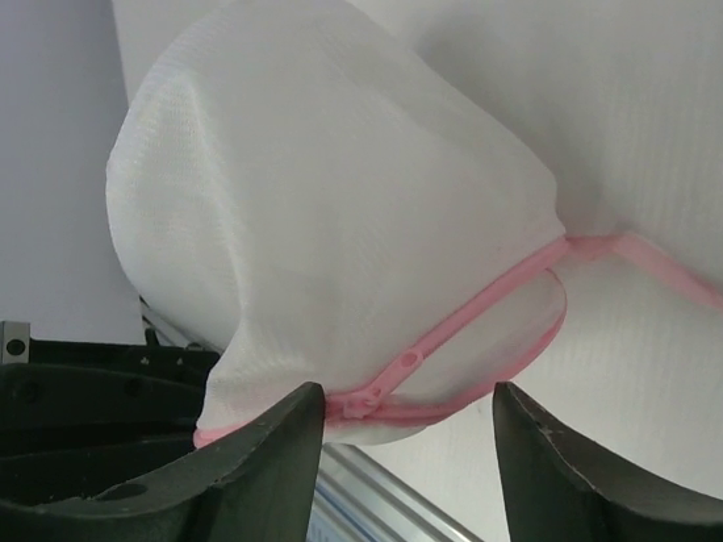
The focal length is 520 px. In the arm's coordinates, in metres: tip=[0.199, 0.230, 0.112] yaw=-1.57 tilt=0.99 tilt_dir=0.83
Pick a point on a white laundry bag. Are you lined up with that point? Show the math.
White laundry bag: at (322, 213)
Going straight down, the gripper lands at: (488, 362)
Gap right in the picture ~ -0.034 m
Gap up in the picture ~ 0.049 m
Picture right, in the arm's axes = (cos(yaw), sin(yaw)) = (cos(-1.57), sin(-1.57)) = (0.001, -1.000)
Picture up, in the arm's axes = (-sin(yaw), cos(yaw)) = (1.000, 0.001)
Move = gap right * picture right + gap up * picture up = -0.034 * (0.001, -1.000) + 0.049 * (1.000, 0.001) = (0.049, 0.034) m
Goal = tip + move = (0.199, 0.230) + (0.049, 0.034) = (0.248, 0.264) m
Distance to move = sqrt(0.049**2 + 0.034**2) = 0.060 m
Lined up (within 0.02 m)? 0.060 >= 0.02, so no
